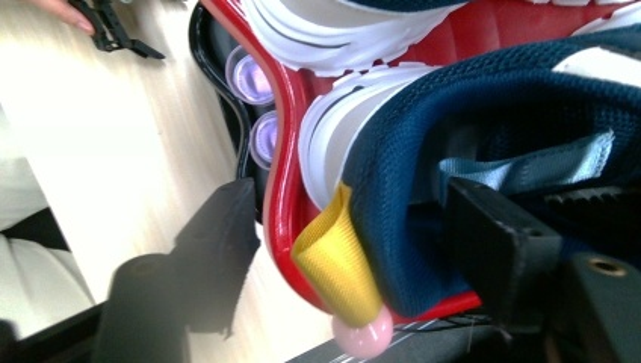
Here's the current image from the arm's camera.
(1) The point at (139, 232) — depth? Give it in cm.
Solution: 44.1cm.
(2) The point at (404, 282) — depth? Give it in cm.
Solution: 10.1cm.
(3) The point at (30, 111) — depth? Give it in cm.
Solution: 39.0cm.
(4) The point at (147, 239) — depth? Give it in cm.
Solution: 44.5cm.
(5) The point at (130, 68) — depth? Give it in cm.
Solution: 41.7cm.
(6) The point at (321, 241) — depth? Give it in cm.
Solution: 9.4cm.
